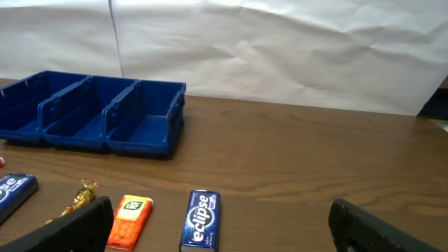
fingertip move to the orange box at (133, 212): Left by 0.108 meters, down by 0.142 meters and forward by 0.115 meters
